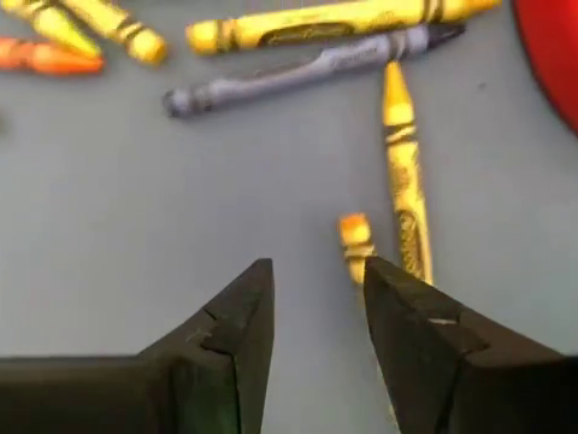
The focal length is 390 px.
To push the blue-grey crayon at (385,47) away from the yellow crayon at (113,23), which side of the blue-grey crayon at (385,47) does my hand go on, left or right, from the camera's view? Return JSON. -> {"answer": "left"}
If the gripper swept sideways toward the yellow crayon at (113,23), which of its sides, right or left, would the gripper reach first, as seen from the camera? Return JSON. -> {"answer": "right"}
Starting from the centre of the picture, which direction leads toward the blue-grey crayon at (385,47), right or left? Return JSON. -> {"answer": "right"}
